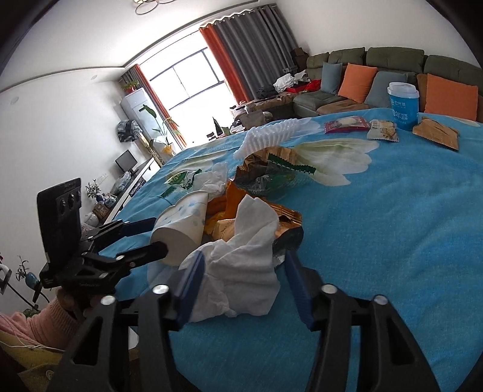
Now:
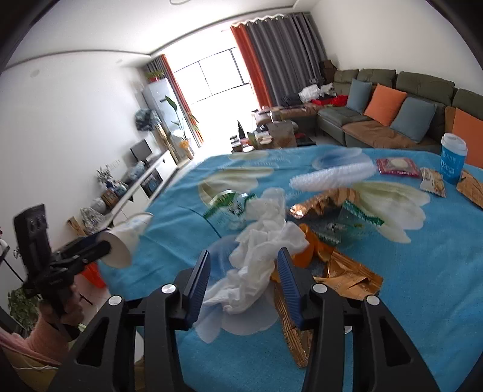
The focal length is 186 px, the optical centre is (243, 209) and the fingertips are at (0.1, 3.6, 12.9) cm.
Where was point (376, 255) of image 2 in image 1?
[309, 200]
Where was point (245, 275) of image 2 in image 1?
[174, 223]
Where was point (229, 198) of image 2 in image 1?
[181, 177]
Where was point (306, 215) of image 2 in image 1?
[237, 176]
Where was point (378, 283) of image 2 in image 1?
[298, 220]
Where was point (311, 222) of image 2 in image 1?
[246, 182]
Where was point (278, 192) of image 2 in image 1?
[222, 165]
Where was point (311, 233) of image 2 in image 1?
[234, 186]
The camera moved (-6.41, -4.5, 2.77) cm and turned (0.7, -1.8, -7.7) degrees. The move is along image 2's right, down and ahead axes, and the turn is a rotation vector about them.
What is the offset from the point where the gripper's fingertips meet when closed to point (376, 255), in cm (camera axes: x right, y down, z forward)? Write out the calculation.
Match in image 1: (309, 200)
Lens distortion: too large to triangulate
Depth by eye ≈ 15.1 cm
Right of the camera ≈ 13.8 cm
Down from the camera ≈ 4.8 cm
From the fingertips = (right, down, depth) - fingertips = (13.8, 4.8, 15.1) - (0.1, 3.6, 12.9) = (13.7, 1.2, 2.2) cm
Is that point where the fingertips would close? no
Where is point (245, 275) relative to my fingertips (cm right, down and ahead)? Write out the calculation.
Match in image 1: (174, 223)
Lens distortion: small
Corrected for the turn = (174, 223) rotated by (-0.7, 1.8, 7.7) degrees = (179, 216)
Parallax in x = 179 - 245 = -66 px
Pixels from centre = 179 - 243 = -64 px
Depth = (focal length · move right - pixels from centre · move ahead) / parallax = (186 · (-6.41) - (-64) · 2.77) / (-66) = (-1192.26 - (-177.28)) / (-66) = -1014.98 / (-66) = 15.4 cm
Right of the camera ≈ 0.2 cm
Down from the camera ≈ 5.7 cm
From the fingertips = (right, down, depth) - fingertips = (0.2, 5.7, 15.4) - (0.1, 3.6, 12.9) = (0.1, 2.1, 2.5) cm
Is that point where the fingertips would close? no
